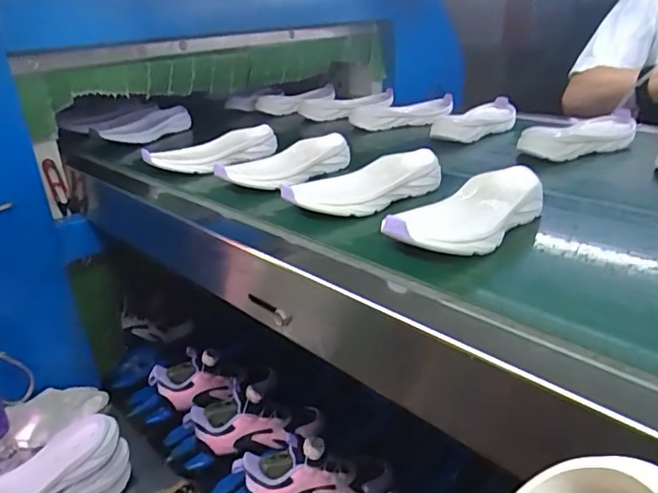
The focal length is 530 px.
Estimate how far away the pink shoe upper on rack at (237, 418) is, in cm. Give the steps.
Edge pixels: (185, 418), (290, 418)
Physical size: about 15.8 cm
Size in the image = 290 - 185 = 105 px
Distance from the camera = focal length * physical size / size in the image = 530 * 15.8 / 105 = 79.8 cm
